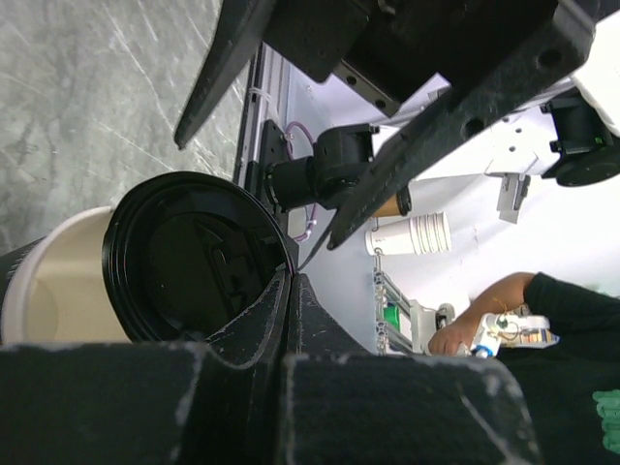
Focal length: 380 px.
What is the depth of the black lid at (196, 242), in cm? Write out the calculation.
Real size ≈ 7.8 cm
Endpoints: (113, 305), (255, 199)
Size in pixels = sqrt((255 - 113)^2 + (305 - 199)^2) = 177 px
Distance from the camera = focal length * real size / size in pixels = 380 * 7.8 / 177 = 16.7 cm
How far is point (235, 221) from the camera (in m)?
0.163
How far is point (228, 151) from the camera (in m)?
0.447
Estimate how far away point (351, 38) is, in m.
0.174
